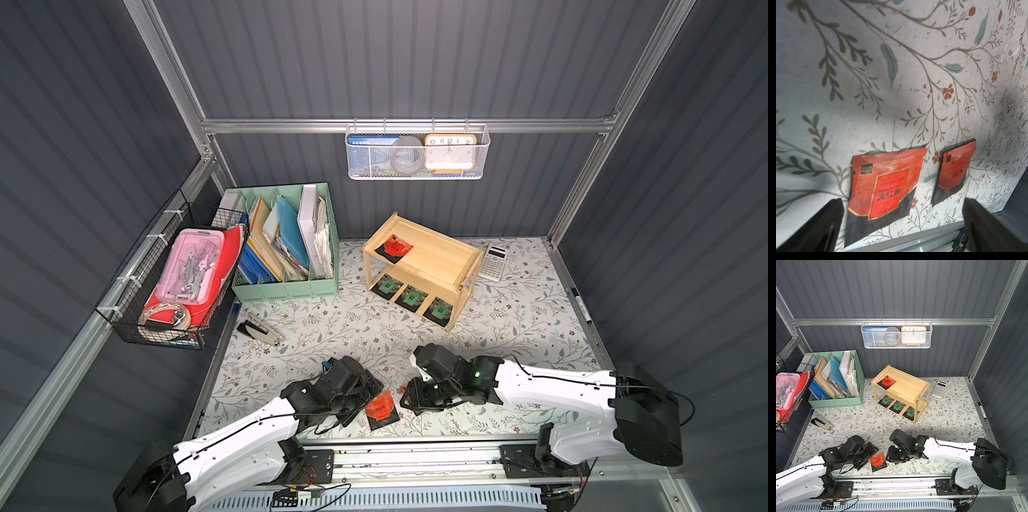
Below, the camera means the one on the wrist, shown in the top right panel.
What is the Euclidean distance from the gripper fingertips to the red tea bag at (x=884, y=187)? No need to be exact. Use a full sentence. The distance separating the red tea bag at (x=884, y=187) from the fingertips is 4cm.
